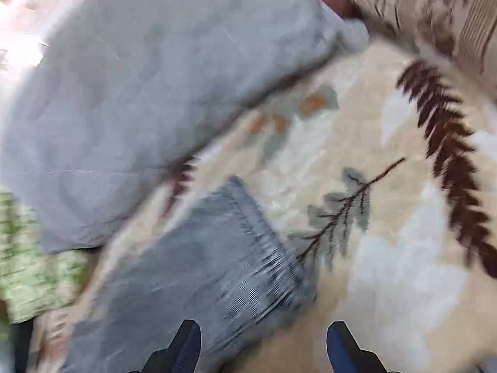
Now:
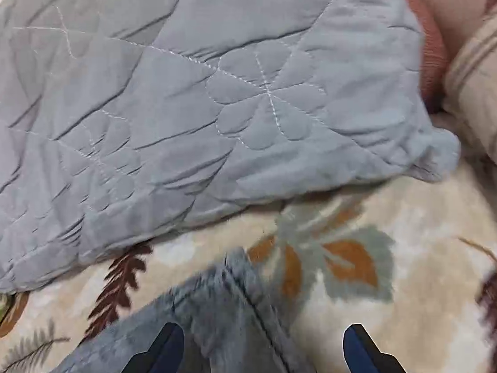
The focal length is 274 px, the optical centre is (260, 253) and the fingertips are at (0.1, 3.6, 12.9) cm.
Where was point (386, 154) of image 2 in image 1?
[311, 44]
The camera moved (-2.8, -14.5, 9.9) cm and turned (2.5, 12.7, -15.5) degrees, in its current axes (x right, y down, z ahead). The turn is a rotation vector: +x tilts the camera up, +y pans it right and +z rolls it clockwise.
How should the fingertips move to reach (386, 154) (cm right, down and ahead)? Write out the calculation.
In image 1: (311, 44)
Lens distortion: too large to triangulate
Depth ~ 17.4 cm
Right of the camera ~ 9.1 cm
Down from the camera ~ -7.2 cm
From the fingertips = (right, down, depth) - fingertips = (9.1, -7.2, 17.4) - (0.1, 3.6, 12.9) = (9.0, -10.8, 4.5) cm
Between the fingers? no
